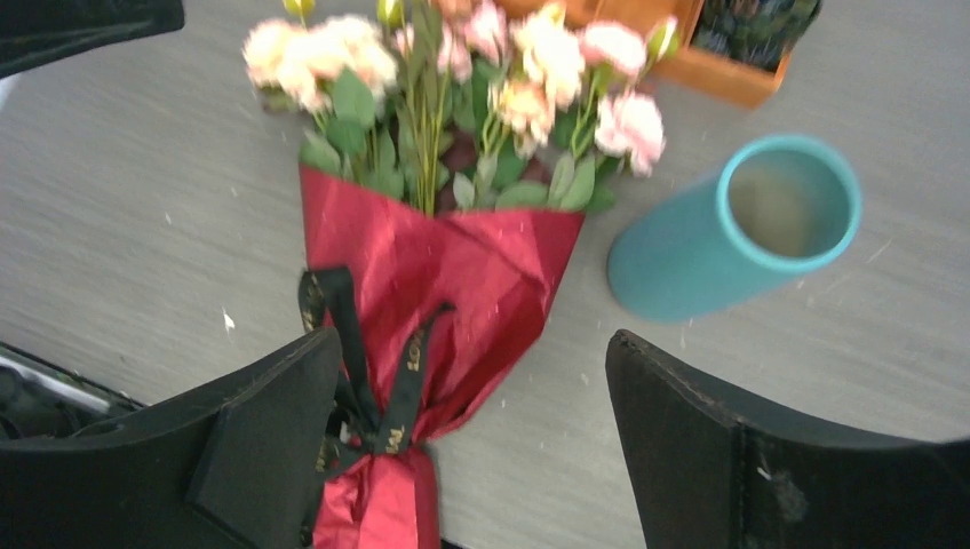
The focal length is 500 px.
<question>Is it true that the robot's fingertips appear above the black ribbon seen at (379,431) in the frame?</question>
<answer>Yes.</answer>
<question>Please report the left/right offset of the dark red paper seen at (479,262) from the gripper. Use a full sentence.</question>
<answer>The lateral shift required before the jaws line up with the dark red paper seen at (479,262) is 0.4 centimeters right.</answer>
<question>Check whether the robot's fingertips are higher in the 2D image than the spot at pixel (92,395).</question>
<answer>Yes.</answer>
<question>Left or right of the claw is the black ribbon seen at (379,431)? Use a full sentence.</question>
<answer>The black ribbon seen at (379,431) lies to the gripper's left.</answer>
